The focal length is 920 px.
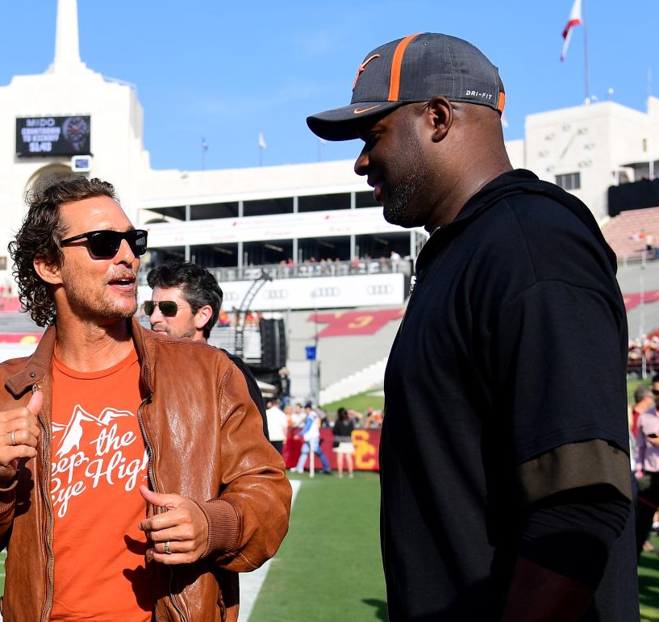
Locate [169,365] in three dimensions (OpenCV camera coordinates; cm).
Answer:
(-50, 17, 289)

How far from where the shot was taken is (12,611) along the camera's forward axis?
8.93 ft

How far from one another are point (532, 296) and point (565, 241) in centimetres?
13

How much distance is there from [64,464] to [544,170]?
185 feet

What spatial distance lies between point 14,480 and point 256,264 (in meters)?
59.4

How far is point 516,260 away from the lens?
1645 millimetres

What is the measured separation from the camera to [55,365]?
9.94 feet

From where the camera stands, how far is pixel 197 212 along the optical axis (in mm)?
66363

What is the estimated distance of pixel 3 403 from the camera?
112 inches

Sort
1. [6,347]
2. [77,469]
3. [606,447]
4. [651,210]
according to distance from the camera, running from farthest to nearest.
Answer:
[651,210] > [6,347] > [77,469] > [606,447]

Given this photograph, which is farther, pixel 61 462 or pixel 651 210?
pixel 651 210

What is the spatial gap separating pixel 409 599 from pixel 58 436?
1451 mm

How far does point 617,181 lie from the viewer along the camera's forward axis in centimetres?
5507

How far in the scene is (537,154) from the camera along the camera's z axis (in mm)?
57050

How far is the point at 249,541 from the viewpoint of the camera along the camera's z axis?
8.86ft

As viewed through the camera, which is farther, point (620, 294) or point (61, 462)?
point (61, 462)

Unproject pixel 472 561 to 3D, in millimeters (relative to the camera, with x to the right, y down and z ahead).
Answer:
(261, 457, 1698)

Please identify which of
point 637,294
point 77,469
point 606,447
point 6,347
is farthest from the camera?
point 637,294

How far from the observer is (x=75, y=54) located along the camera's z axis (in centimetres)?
7070

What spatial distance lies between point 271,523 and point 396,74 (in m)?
1.42

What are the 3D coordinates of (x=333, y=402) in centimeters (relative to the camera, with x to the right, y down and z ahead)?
(16, 358, 3633)

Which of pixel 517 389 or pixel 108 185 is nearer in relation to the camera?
pixel 517 389

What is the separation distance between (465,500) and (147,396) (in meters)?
1.37
